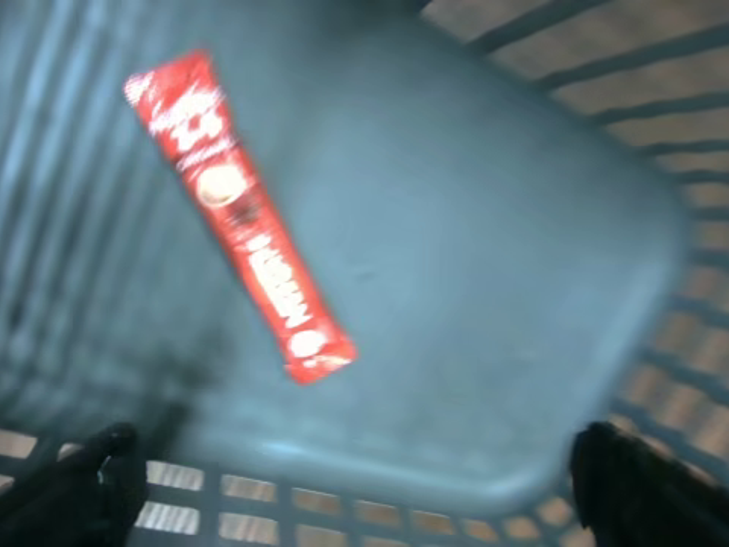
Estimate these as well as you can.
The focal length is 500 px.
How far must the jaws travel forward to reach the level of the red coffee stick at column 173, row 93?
5.4 in
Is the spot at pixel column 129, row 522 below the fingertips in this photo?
Yes
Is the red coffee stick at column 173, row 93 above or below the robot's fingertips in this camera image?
Above
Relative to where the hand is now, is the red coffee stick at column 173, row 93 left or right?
Left
